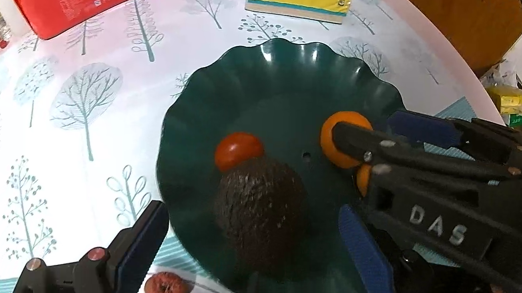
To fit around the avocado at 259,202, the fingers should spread 5.4 cm.
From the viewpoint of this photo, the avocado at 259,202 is 13.0 cm away.
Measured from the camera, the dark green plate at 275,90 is 22.8 cm away.
